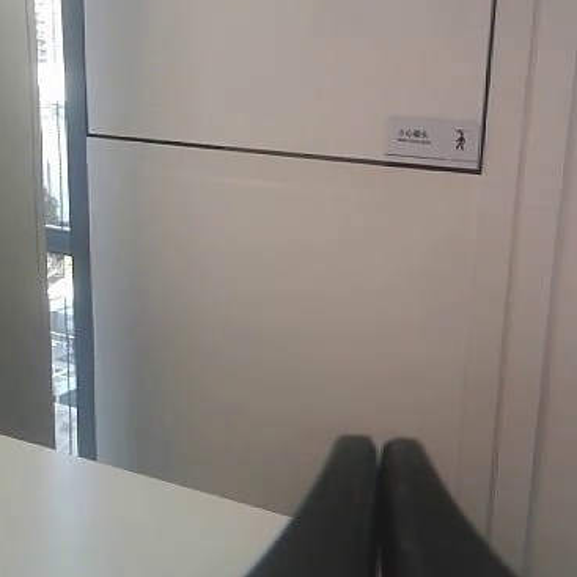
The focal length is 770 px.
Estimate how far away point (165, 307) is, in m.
1.51
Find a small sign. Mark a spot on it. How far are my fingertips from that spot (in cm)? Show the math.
Where the fingertips would meet: at (370, 486), depth ≈ 12.0 cm
Small sign: at (444, 142), depth ≈ 117.6 cm
Forward = object depth - fingertip depth = 117.6 - 12.0 = 105.6 cm
Right of the fingertips ≈ 10.8 cm
Down from the fingertips ≈ -24.2 cm
Total distance = √(forward² + right² + down²) = √(105.6² + 10.8² + (-24.2)²) = 108.9 cm
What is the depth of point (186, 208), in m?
1.43
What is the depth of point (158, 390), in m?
1.59
